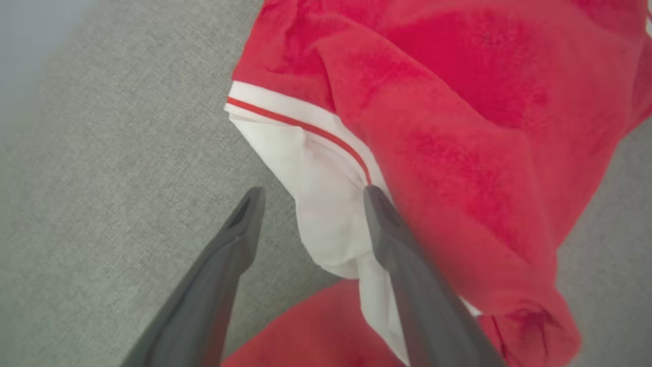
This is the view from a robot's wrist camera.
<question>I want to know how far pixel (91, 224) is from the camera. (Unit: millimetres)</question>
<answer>Pixel (91, 224) sits about 143 mm away.</answer>
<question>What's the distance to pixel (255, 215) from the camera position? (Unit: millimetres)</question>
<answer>I'd say 88 mm.</answer>
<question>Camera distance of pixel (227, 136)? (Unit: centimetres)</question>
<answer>Looks like 14.4 cm.</answer>
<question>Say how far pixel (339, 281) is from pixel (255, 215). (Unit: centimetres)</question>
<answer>Somewhere around 6.8 cm.</answer>
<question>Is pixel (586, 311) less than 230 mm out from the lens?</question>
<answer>yes</answer>
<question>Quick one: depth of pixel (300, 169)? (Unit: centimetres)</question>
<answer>About 12.1 cm.</answer>
